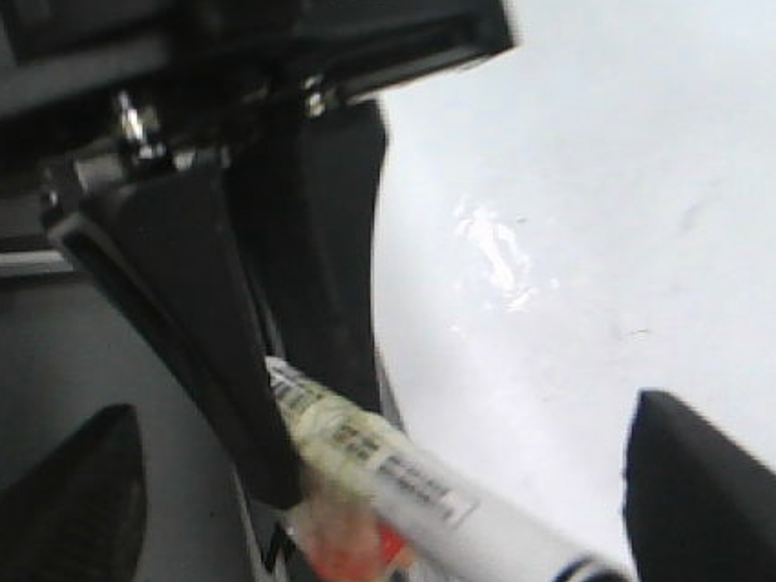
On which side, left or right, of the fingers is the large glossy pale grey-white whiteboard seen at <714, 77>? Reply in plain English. Relative to the end effector, the large glossy pale grey-white whiteboard seen at <714, 77> falls on the right.
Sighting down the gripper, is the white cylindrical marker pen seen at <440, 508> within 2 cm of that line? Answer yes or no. yes
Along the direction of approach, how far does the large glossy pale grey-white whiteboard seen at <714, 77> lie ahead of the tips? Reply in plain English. Ignoring sideways offset, the large glossy pale grey-white whiteboard seen at <714, 77> is ahead of the fingertips along the approach axis by 28.9 cm.
